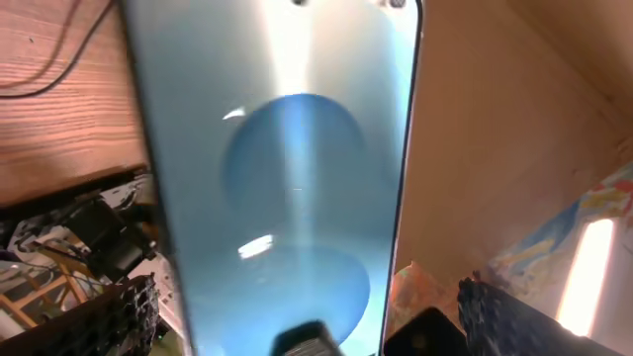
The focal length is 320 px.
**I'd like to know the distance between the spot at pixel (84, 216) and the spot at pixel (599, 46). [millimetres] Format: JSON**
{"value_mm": 1010}

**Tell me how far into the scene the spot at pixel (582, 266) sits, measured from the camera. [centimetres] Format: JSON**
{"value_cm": 141.7}

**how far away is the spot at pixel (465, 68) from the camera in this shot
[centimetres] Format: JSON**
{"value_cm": 79.7}

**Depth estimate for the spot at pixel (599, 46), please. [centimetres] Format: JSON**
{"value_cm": 65.8}

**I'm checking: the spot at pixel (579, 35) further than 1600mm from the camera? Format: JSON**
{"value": false}

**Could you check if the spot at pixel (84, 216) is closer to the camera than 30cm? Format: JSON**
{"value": false}

